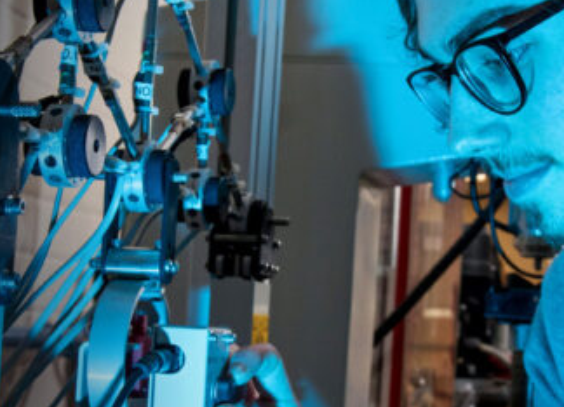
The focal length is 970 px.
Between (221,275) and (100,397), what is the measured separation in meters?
0.25

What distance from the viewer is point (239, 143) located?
3.98ft

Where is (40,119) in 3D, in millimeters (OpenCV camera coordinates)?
(-156, -55, 676)

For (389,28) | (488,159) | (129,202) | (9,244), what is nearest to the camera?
(9,244)

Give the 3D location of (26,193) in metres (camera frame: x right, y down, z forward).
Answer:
(-0.46, -0.02, 1.86)

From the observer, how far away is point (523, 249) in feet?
4.43

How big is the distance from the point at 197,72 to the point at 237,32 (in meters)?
0.31

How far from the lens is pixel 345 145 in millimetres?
1333

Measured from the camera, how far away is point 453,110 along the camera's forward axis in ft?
3.03

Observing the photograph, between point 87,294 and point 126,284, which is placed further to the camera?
point 87,294

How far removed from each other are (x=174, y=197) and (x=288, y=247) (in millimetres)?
571

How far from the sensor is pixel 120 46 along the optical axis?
2.17 m

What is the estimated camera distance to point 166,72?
4.62ft

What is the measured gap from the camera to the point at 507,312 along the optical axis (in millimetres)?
1330

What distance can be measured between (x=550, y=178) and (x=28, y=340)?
1.89 ft

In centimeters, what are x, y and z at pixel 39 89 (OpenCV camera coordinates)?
(-43, -20, 186)

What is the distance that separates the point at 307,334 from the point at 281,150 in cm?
26

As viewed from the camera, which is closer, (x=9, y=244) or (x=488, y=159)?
(x=9, y=244)

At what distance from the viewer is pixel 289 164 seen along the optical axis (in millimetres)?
1362

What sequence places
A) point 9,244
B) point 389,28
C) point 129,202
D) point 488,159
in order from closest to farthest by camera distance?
point 9,244
point 129,202
point 488,159
point 389,28

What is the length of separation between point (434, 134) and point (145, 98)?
54 centimetres

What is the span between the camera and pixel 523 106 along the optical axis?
87 cm
